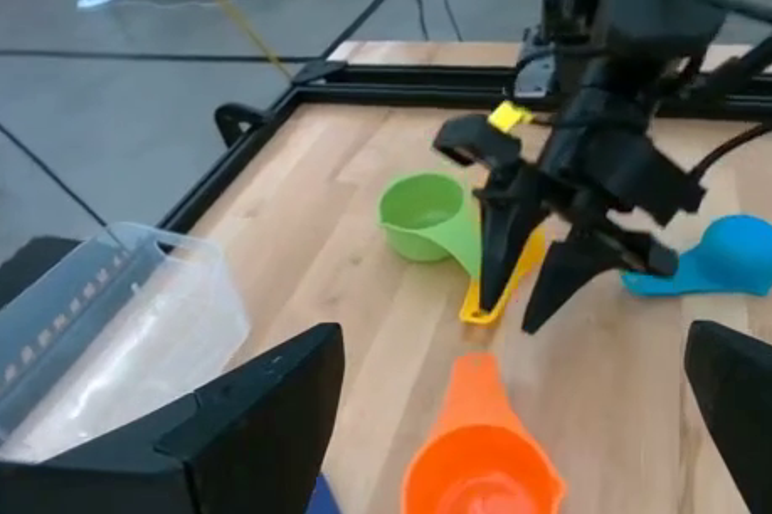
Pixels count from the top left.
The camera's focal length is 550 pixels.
Query: Suppose the image is mirrored top-to-bottom; is the green cup @ [428, 212] then positioned lower in it than the orange measuring cup @ [485, 487]?
Result: yes
Query: Which edge of the green cup @ [428, 212], left or right as the camera sees it, should a person grab to hold it at the end farthest from the gripper?
Result: left
